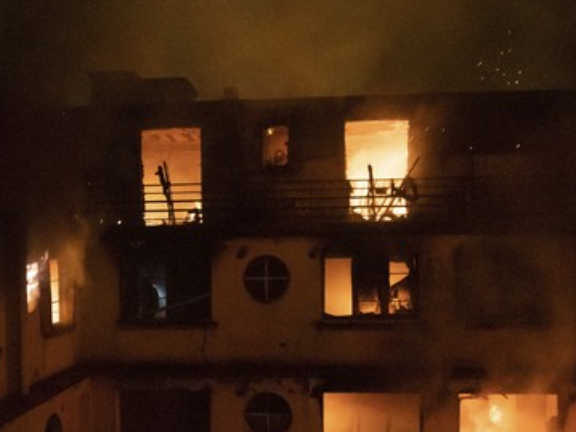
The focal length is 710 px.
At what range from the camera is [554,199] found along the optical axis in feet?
51.8

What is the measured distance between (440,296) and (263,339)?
3.75m

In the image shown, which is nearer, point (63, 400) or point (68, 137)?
point (63, 400)

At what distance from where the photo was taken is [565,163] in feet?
55.3

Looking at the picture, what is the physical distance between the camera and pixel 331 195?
16.6 m

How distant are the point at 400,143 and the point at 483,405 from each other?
611cm

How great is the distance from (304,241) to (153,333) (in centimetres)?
385

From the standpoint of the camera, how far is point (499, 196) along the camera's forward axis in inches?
627

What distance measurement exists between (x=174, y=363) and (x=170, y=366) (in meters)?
0.15

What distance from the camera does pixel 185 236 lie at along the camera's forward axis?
14983 millimetres

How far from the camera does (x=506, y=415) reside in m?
16.2

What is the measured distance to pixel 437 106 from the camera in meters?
17.0

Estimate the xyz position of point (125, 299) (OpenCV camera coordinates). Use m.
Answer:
(-3.64, 1.87, 15.50)

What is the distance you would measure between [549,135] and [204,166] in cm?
767

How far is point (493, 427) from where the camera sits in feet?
53.3

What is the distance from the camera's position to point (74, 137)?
1596cm

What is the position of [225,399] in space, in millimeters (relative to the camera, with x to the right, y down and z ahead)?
(-1376, 3962, 15203)

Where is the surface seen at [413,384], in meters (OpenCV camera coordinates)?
(2.51, 3.51, 15.28)

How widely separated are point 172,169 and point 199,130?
1.23 metres
